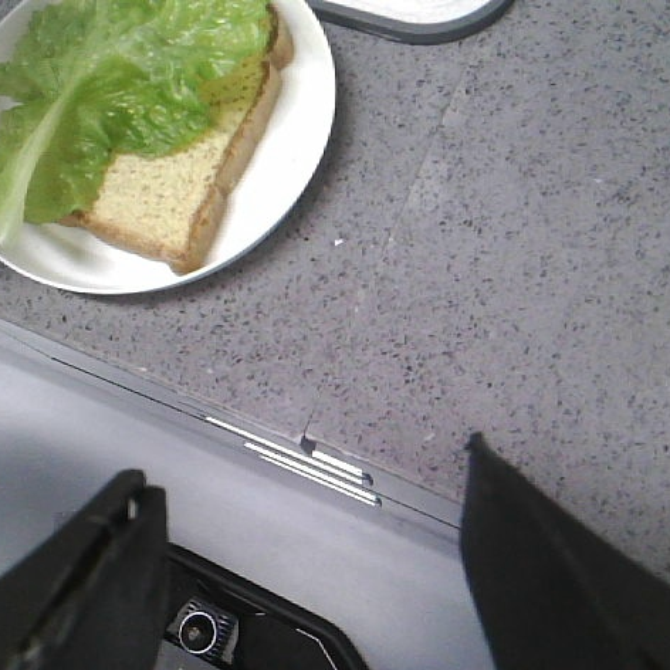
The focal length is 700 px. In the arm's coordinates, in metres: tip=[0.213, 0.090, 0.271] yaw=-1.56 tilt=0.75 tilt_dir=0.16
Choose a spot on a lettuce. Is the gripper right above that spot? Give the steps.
Lettuce: pixel (118, 85)
Where the gripper would land: (411, 596)
Gap right in the image ≈ -0.097 m
Gap up in the image ≈ 0.199 m
Image right, in the arm's axes = (cos(yaw), sin(yaw)) = (cos(-1.56), sin(-1.56)) = (0.011, -1.000)
Image up, in the arm's axes = (-sin(yaw), cos(yaw)) = (1.000, 0.011)
Move = gap right × image right + gap up × image up = -0.097 × (0.011, -1.000) + 0.199 × (1.000, 0.011) = (0.198, 0.099) m
New position = tip + move = (0.213, 0.090) + (0.198, 0.099) = (0.411, 0.189) m
Distance to move = √(0.198² + 0.099²) = 0.221 m
Lined up (within 0.02 m)? 0.221 ≥ 0.02, so no
